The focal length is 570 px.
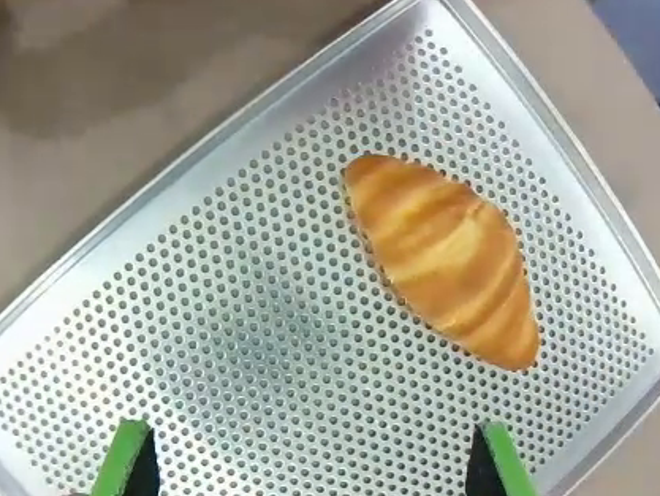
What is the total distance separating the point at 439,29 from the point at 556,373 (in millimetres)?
214

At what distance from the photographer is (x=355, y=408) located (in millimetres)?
312

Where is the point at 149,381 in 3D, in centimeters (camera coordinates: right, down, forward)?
(-10.0, 7.4, 30.3)

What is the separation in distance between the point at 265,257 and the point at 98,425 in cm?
13.7

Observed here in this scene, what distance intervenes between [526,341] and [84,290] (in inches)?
9.49

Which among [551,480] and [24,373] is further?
[551,480]

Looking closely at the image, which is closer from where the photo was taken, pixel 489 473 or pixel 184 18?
pixel 489 473

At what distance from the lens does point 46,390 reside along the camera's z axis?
29.8 centimetres

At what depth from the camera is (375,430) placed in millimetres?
313

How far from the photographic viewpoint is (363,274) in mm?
312

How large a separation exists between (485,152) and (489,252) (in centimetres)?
7.7

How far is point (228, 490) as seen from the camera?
30.7cm

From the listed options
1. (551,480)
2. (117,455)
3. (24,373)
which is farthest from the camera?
(551,480)

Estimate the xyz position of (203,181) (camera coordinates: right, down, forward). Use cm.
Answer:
(-6.8, -3.6, 30.3)

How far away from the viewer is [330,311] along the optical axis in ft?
1.018

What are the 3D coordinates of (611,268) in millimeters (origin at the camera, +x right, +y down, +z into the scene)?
(173, 11, 324)

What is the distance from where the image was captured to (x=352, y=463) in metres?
0.312

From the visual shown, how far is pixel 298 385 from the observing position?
309mm

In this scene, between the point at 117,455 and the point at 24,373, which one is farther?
the point at 24,373

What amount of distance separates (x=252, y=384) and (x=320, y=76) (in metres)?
0.173

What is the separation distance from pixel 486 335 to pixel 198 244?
6.29 inches

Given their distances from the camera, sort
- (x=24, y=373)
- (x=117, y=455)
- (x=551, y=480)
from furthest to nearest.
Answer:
(x=551, y=480) > (x=24, y=373) > (x=117, y=455)

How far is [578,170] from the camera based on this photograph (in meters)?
0.321
